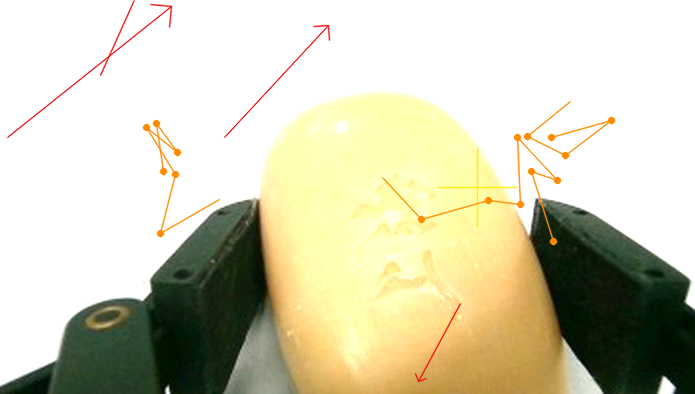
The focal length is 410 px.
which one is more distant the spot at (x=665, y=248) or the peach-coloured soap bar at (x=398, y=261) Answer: The spot at (x=665, y=248).
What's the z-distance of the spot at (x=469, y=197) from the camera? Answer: Around 8.1 cm.
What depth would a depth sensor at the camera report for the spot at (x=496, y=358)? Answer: Around 6.9 cm.
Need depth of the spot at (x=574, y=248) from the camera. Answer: Around 7.7 cm.
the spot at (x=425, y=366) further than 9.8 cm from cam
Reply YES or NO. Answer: NO.
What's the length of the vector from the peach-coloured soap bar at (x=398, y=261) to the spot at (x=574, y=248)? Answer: Around 3.4 cm.
